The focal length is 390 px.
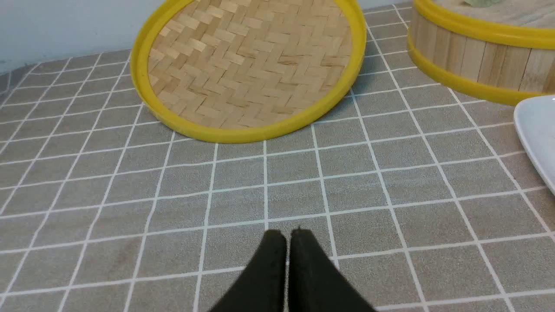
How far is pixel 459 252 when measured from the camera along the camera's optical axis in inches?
10.25

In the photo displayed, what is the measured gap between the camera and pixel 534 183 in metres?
0.295

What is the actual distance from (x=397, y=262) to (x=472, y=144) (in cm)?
14.0

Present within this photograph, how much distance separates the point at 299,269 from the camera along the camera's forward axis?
9.2cm

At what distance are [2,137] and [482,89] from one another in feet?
1.682

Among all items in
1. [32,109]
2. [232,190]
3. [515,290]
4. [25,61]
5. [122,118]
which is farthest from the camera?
[25,61]

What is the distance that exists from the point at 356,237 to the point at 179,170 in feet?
0.568

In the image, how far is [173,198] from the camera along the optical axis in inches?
13.13

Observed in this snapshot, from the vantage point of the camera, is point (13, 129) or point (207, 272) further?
point (13, 129)

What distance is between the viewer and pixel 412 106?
385 mm

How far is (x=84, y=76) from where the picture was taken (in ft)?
1.748

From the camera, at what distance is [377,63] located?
456 mm

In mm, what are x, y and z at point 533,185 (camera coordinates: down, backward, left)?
(18, -294, -190)

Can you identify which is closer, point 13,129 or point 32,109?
point 13,129

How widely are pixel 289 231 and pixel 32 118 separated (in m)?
0.361

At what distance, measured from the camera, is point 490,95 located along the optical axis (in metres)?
0.376

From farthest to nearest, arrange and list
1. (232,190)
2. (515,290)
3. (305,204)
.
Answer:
(232,190)
(305,204)
(515,290)

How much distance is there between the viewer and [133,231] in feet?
1.023

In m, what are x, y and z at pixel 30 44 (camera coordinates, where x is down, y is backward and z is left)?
(-0.174, -0.587, 0.371)

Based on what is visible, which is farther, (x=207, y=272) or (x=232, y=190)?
(x=232, y=190)

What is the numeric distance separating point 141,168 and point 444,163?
0.885ft

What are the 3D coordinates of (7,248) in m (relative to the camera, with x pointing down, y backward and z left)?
(0.070, -0.315, 0.218)
